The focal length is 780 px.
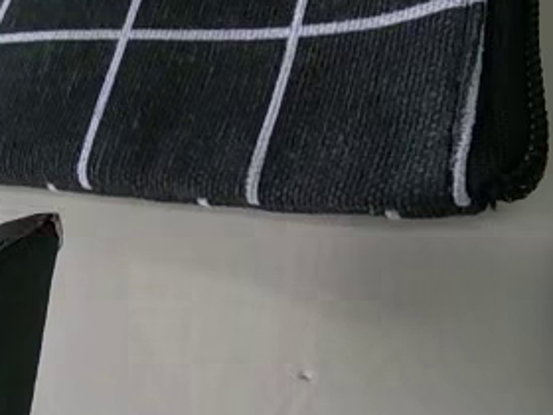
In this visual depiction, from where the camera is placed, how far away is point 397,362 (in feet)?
0.36

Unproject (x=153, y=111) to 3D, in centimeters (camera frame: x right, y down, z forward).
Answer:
(-2.1, -1.6, 13.3)

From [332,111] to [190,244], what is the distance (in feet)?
0.11

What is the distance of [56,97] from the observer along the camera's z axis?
144 millimetres

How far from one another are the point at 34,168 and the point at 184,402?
0.05 metres

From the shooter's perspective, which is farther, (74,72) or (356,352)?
(74,72)

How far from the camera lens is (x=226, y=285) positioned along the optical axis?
125 mm

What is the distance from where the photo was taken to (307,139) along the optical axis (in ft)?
0.38

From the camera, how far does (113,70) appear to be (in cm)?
14.0

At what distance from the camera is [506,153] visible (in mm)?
103

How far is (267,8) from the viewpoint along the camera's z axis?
0.13m

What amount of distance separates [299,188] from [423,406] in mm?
35

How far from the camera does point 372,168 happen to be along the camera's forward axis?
0.11 m

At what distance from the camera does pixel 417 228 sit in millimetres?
114

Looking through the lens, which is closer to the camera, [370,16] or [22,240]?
[22,240]

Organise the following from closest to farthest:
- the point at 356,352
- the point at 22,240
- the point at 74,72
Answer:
the point at 22,240, the point at 356,352, the point at 74,72

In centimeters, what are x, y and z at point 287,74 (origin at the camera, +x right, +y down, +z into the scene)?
(0.2, -2.1, 12.2)

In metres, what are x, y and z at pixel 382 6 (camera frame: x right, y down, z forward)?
(0.016, -0.030, 0.116)

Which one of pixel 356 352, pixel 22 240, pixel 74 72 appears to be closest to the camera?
pixel 22 240

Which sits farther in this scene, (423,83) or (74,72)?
(74,72)

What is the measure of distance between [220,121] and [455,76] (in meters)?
0.04

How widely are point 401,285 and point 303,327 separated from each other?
16mm

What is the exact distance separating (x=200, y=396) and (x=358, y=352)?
2.6 centimetres
